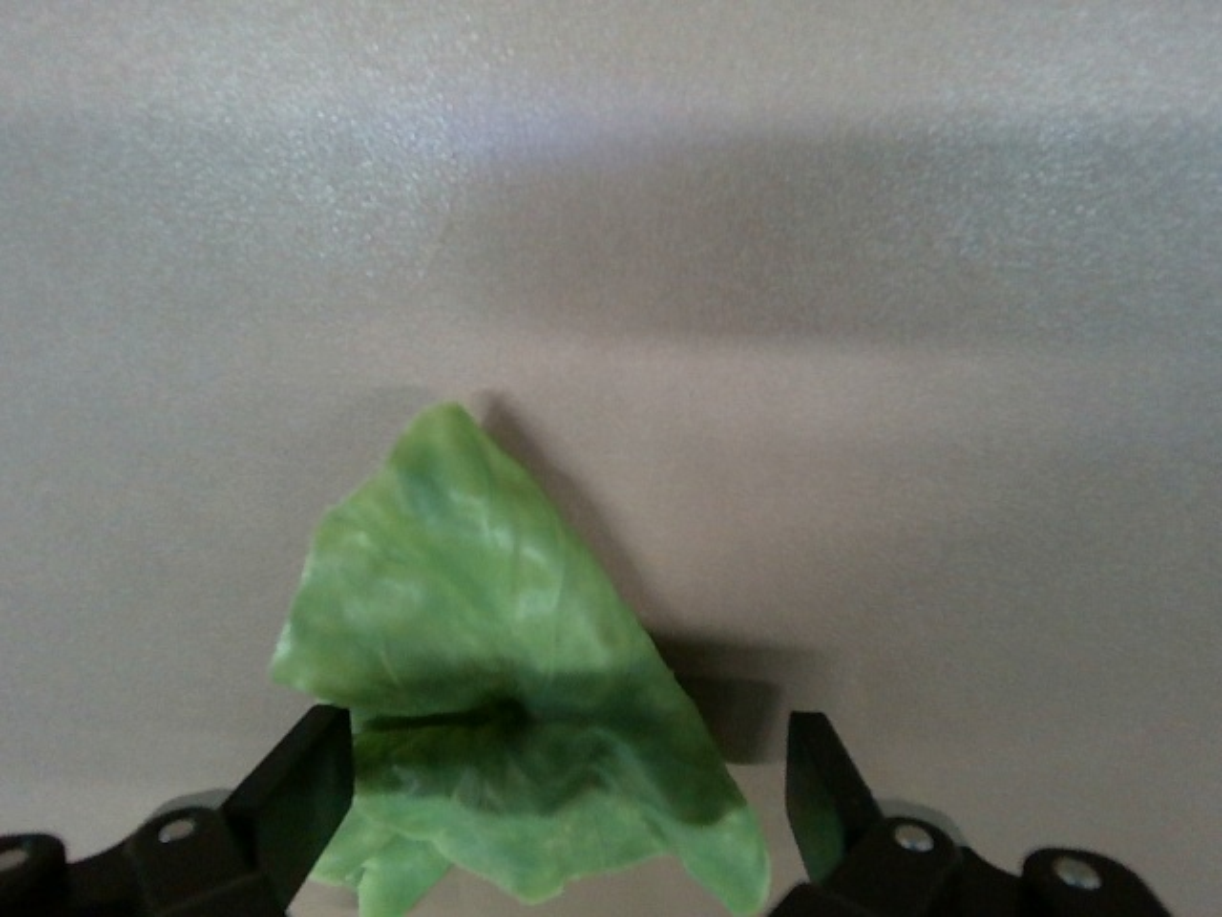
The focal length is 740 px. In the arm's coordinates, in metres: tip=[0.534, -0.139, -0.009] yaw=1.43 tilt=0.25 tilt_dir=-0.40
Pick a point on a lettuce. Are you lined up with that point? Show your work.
Lettuce: at (508, 669)
Spot straight below the gripper: (570, 746)
Offset right in the image ≈ -0.006 m
Offset up in the image ≈ 0.036 m
Image right, in the arm's axes = (cos(yaw), sin(yaw)) = (cos(1.43), sin(1.43)) = (0.140, 0.990)
Image up, in the arm's axes = (-sin(yaw), cos(yaw)) = (-0.990, 0.140)
Move = offset right × image right + offset up × image up = -0.006 × (0.140, 0.990) + 0.036 × (-0.990, 0.140) = (-0.036, -0.001) m
Goal = tip + move = (0.534, -0.139) + (-0.036, -0.001) = (0.498, -0.140) m
Length of the move = √((-0.036)² + (-0.001)²) = 0.036 m
Lined up (within 0.02 m)? 0.036 ≥ 0.02, so no
